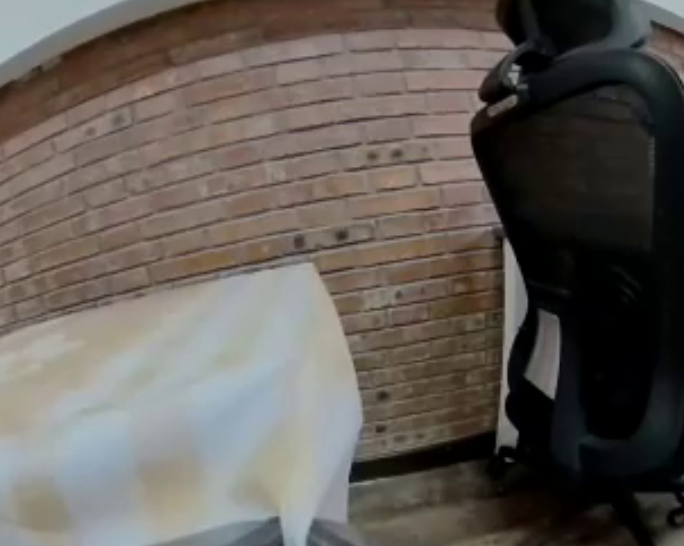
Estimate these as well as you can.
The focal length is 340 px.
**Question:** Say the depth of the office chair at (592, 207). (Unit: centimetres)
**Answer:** 44.9 cm

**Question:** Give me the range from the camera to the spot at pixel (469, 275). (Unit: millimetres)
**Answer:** 952 mm

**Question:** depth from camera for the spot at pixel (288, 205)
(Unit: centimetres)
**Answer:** 86.0 cm

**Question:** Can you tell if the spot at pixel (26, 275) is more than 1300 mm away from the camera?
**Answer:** no

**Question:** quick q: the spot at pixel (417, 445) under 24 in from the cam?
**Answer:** no

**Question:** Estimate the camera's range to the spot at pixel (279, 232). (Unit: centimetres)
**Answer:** 86.5 cm

